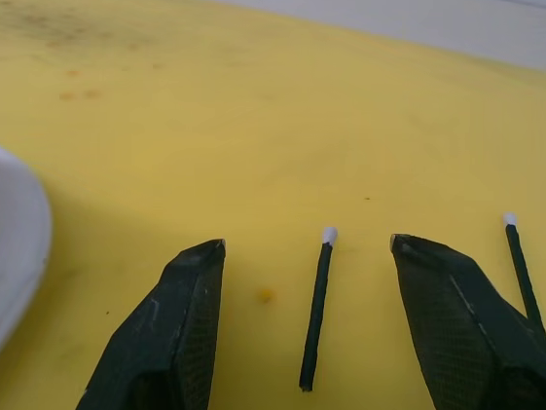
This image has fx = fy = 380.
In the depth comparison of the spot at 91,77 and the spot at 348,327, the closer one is the spot at 348,327.
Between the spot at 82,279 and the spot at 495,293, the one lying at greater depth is the spot at 82,279.
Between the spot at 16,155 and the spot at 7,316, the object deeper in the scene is the spot at 16,155.
